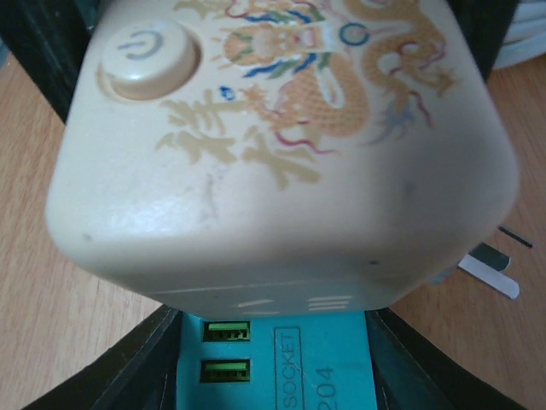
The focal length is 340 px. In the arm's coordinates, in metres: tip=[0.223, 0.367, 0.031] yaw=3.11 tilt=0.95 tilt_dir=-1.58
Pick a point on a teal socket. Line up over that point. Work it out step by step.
Teal socket: at (329, 367)
Where the gripper would land: (272, 321)
Error right in the picture: about 0.013 m
Error up in the picture: about -0.013 m
Picture right, in the arm's axes = (cos(yaw), sin(yaw)) = (cos(3.11), sin(3.11)) = (-1.000, 0.032)
Picture up, in the arm's axes = (-sin(yaw), cos(yaw)) = (-0.032, -1.000)
Move = error right * picture right + error up * picture up = 0.013 * (-1.000, 0.032) + (-0.013) * (-0.032, -1.000) = (-0.013, 0.013) m
Target = tip + move = (0.223, 0.367) + (-0.013, 0.013) = (0.210, 0.380) m
Distance to move = sqrt((-0.013)^2 + 0.013^2) = 0.018 m
Already lined up (within 0.02 m)? 0.018 < 0.02, so yes
